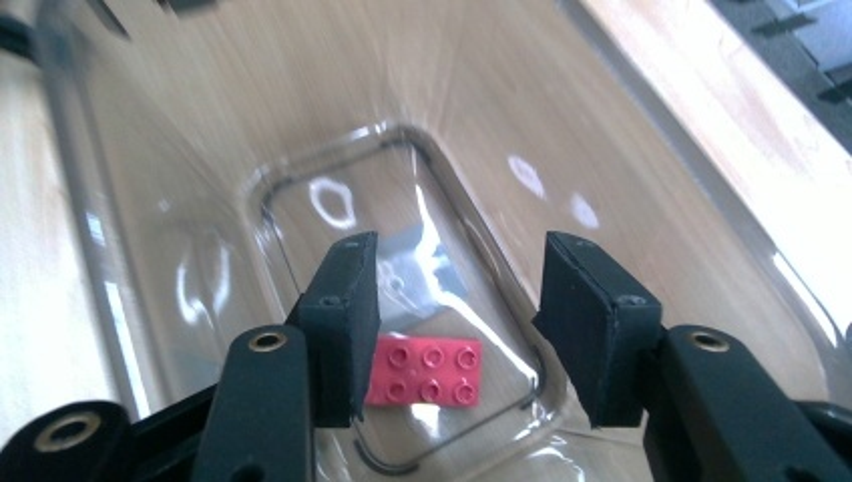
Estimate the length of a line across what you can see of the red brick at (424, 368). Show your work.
Real span ≈ 3.0 cm
Edge pixels: (423, 402), (425, 337)
Span in the image = √((425 − 423)² + (402 − 337)²) = 65 px
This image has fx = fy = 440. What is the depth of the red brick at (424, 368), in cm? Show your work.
Distance from the camera = focal length × real span ÷ span in the image = 440 × 3.0 ÷ 65 = 20.3 cm
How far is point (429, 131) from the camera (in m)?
0.278
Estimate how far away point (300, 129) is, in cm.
27.1
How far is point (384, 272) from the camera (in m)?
0.241
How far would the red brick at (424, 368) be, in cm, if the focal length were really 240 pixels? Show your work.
Distance from the camera = focal length × real span ÷ span in the image = 240 × 3.0 ÷ 65 = 11.1 cm
